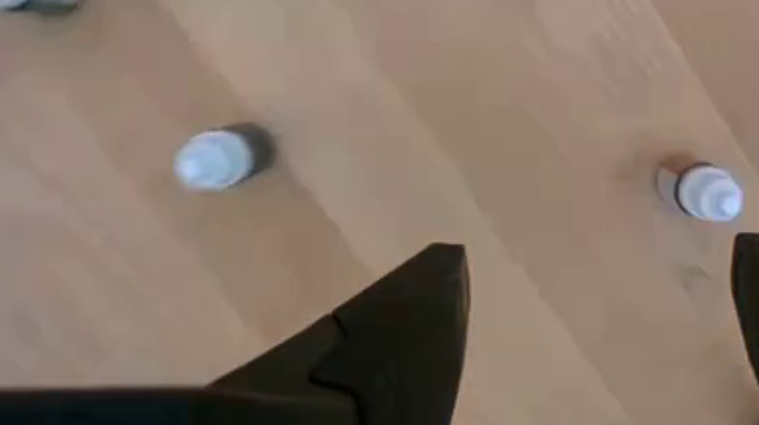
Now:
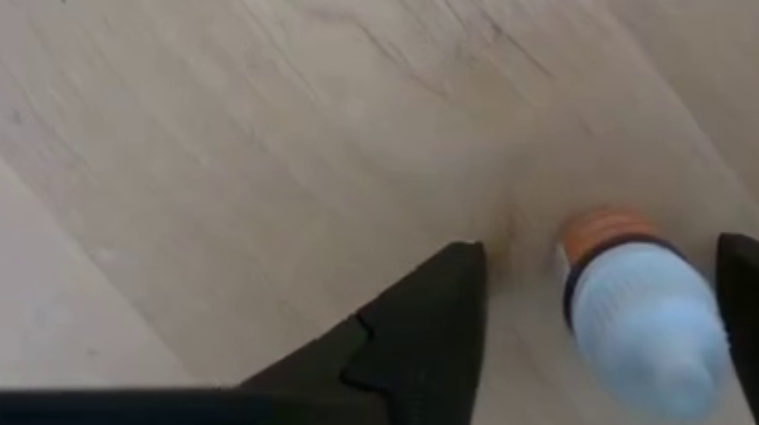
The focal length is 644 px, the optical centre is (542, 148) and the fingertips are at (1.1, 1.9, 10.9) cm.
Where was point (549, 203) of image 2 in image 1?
[657, 151]
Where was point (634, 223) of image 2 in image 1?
[697, 160]
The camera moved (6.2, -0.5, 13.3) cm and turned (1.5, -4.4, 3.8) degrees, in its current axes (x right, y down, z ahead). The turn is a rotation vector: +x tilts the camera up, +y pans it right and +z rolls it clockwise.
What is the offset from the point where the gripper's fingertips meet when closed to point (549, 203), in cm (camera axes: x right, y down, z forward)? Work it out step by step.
In image 1: (657, 151)
Lens distortion: small
Without the rotation = (657, 151) rotated by (-1.5, 4.4, -3.8) degrees = (709, 159)
Shift in x = 709 − 549 = 160 px
Pixels from centre = 709 − 542 = 167 px
Depth = (focal length × move right − pixels from centre × move ahead) ÷ shift = (644 × 6.2 − 167 × 13.3) ÷ 160 = (3992.8 − 2221.1) ÷ 160 = 1771.7 ÷ 160 = 11.1 cm
Right of the camera = (x − centre x) × depth ÷ focal length = (549 − 542) × 11.1 ÷ 644 = 0.1 cm
Down from the camera = (y − centre y) × depth ÷ focal length = (203 − 148) × 11.1 ÷ 644 = 0.9 cm
From the fingertips = (right, down, depth) − fingertips = (0.1, 0.9, 11.1) − (1.1, 1.9, 10.9) = (-1.0, -1.0, 0.2) cm
Is that point where the fingertips would close? yes
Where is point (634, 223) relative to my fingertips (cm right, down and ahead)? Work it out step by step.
In image 1: (697, 160)
Lens distortion: small
Without the rotation = (697, 160) rotated by (-1.5, 4.4, -3.8) degrees = (752, 165)
Shift in x = 752 − 634 = 118 px
Pixels from centre = 752 − 542 = 210 px
Depth = (focal length × move right − pixels from centre × move ahead) ÷ shift = (644 × 6.2 − 210 × 13.3) ÷ 118 = (3992.8 − 2793) ÷ 118 = 1199.8 ÷ 118 = 10.2 cm
Right of the camera = (x − centre x) × depth ÷ focal length = (634 − 542) × 10.2 ÷ 644 = 1.5 cm
Down from the camera = (y − centre y) × depth ÷ focal length = (223 − 148) × 10.2 ÷ 644 = 1.2 cm
From the fingertips = (right, down, depth) − fingertips = (1.5, 1.2, 10.2) − (1.1, 1.9, 10.9) = (0.4, -0.7, -0.7) cm
Is that point where the fingertips would close? yes
